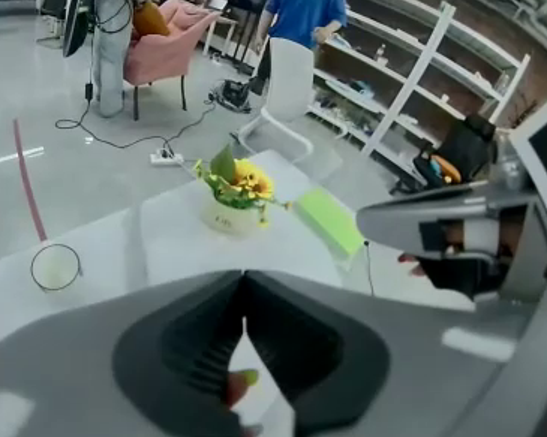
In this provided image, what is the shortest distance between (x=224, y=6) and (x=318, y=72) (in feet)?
7.82

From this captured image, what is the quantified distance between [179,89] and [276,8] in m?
1.25

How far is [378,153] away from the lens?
2827 millimetres

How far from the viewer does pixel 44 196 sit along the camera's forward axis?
0.73 meters

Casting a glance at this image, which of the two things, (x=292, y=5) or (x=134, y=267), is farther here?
(x=292, y=5)

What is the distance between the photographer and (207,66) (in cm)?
273.6

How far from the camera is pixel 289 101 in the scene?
106.8cm

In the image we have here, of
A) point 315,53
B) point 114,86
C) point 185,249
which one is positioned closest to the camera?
point 185,249

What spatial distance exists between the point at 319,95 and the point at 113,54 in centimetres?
268.5

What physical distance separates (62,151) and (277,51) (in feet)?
4.16

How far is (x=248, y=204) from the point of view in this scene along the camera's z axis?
0.53m

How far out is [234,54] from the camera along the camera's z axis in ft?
10.74

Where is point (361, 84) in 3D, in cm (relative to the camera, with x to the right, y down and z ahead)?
(114.2, -157.2, 238.7)

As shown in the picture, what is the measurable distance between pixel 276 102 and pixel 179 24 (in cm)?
127.8

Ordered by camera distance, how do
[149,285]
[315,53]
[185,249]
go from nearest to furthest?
[149,285] → [185,249] → [315,53]

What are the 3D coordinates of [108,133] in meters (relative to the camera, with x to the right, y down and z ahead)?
(-1.036, -0.488, 1.119)

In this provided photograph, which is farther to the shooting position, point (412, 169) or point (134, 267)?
point (412, 169)

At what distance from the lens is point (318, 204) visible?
2.511ft

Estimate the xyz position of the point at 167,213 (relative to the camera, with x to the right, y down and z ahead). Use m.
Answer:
(-0.259, -0.004, 0.522)

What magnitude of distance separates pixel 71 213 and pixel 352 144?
2906 millimetres

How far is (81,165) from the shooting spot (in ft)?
3.00

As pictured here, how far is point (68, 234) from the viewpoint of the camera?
36.6 cm

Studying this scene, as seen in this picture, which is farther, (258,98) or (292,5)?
(258,98)
